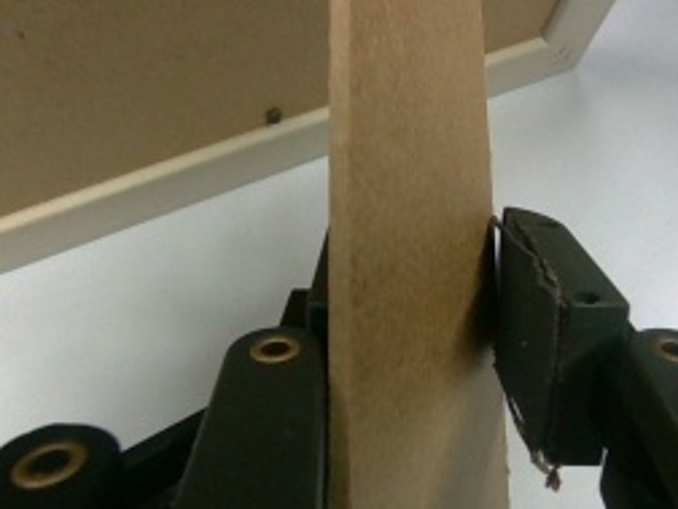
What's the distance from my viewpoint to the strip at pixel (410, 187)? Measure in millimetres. 79 millimetres.
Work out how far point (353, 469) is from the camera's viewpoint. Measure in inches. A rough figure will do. 3 inches.
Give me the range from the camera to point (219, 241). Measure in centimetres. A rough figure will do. 19 centimetres.
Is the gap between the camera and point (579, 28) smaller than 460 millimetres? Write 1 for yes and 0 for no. 1
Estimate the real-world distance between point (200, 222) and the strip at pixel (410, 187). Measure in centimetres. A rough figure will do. 13 centimetres.
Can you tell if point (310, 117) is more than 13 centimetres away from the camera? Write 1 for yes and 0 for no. 1
